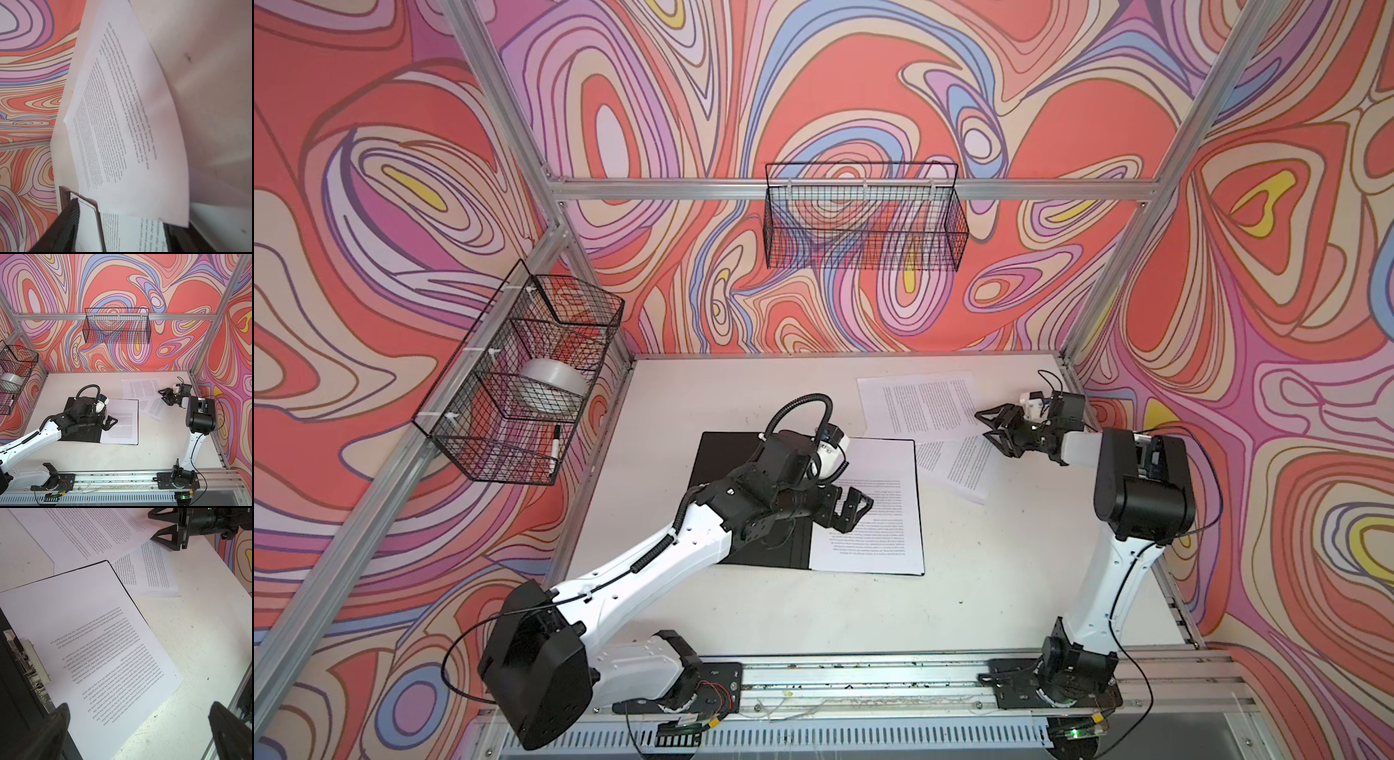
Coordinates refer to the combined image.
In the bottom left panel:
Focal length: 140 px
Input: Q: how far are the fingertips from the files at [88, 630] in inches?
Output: About 8.1 inches.
